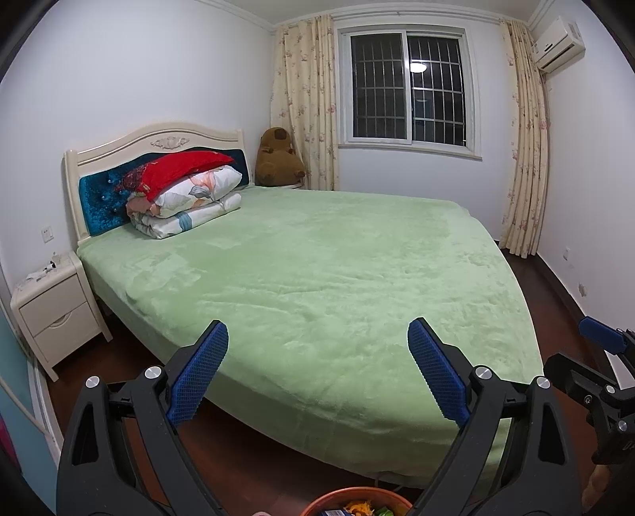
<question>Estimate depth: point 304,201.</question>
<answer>165.6 cm</answer>
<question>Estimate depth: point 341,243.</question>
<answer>88.7 cm</answer>
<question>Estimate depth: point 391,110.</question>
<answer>227.1 cm</answer>
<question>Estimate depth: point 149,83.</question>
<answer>115.2 cm</answer>
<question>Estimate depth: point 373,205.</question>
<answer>146.9 cm</answer>
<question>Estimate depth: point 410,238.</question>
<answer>92.1 cm</answer>
